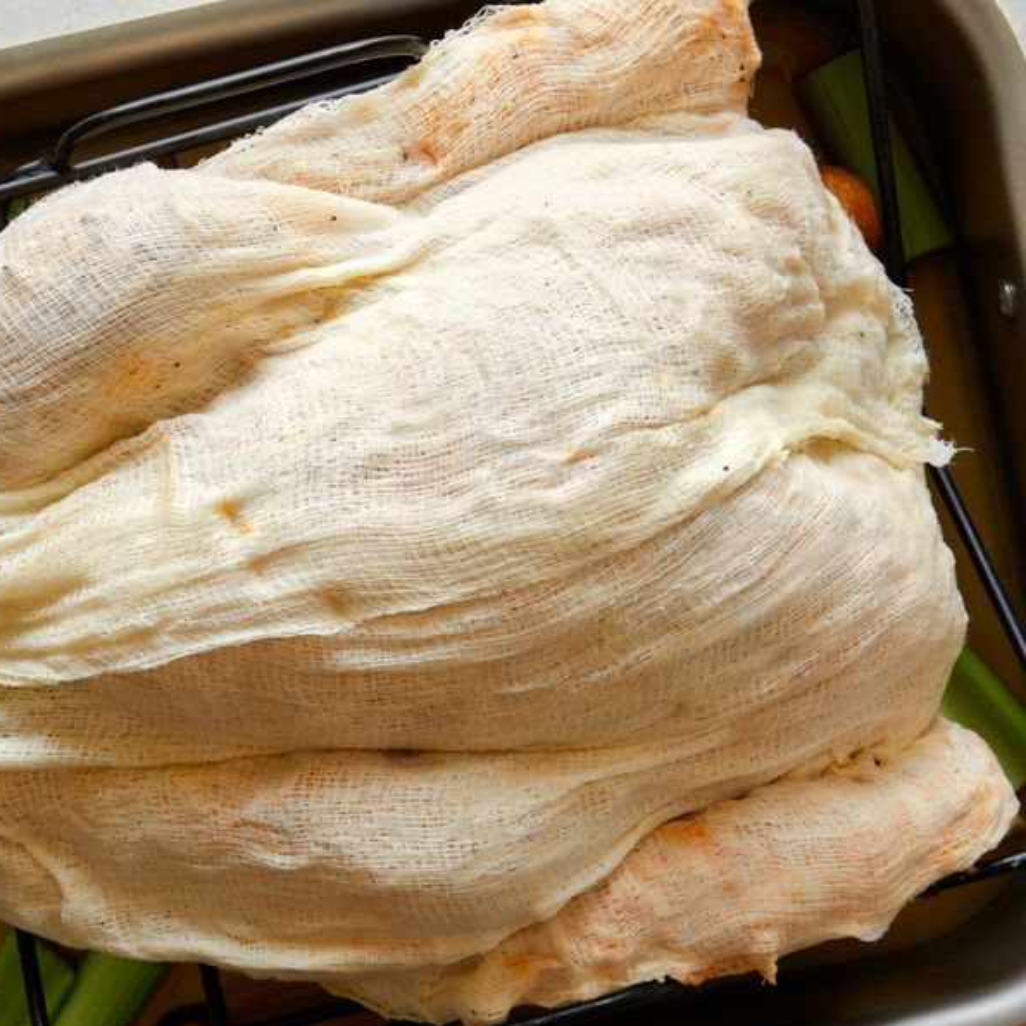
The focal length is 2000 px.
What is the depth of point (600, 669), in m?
0.58
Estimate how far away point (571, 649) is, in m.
0.57
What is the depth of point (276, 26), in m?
0.68
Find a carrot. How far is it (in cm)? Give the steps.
Location: (854, 200)
Endpoints: (830, 164), (880, 245)
Size in pixels = sqrt((880 - 830)**2 + (245 - 164)**2) = 95 px
Real size ~ 3.4 cm
Depth = focal length * real size / size in pixels = 2000 * 3.4 / 95 = 71.6 cm
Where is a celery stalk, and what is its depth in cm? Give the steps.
Location: (859, 154)
Endpoints: (818, 69), (937, 249)
Size in pixels = sqrt((937 - 818)**2 + (249 - 69)**2) = 216 px
Real size ~ 7.8 cm
Depth = focal length * real size / size in pixels = 2000 * 7.8 / 216 = 72.2 cm
